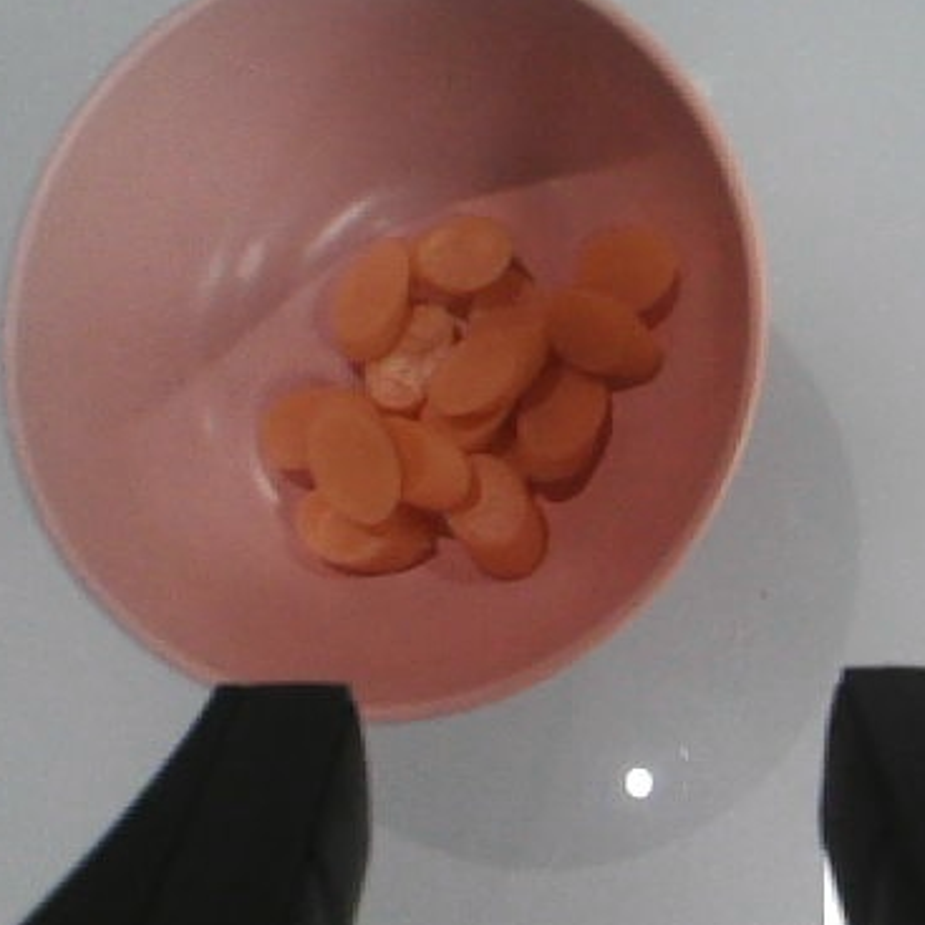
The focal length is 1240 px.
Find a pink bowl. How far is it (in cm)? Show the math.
Location: (356, 91)
Opposite edges: (18, 243), (752, 403)
Apparent size = √((752 − 18)² + (403 − 243)²) = 751 px
Real size ≈ 13.5 cm
Depth = focal length × real size / apparent size = 1240 × 13.5 / 751 = 22.3 cm
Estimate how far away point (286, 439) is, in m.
0.26
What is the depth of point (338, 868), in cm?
9.7
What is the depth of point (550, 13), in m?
0.22
